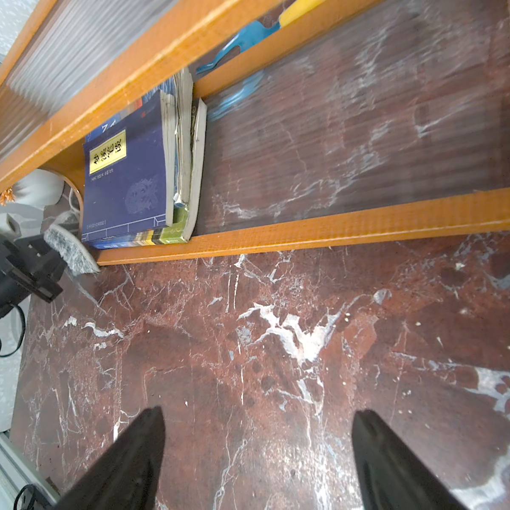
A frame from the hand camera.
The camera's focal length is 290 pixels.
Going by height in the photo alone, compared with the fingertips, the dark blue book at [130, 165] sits higher.
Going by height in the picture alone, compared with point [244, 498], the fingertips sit higher.
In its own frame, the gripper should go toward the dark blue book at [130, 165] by 15.0 centimetres to the left and 2.8 centimetres up.
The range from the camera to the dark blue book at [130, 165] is 33.4 centimetres.
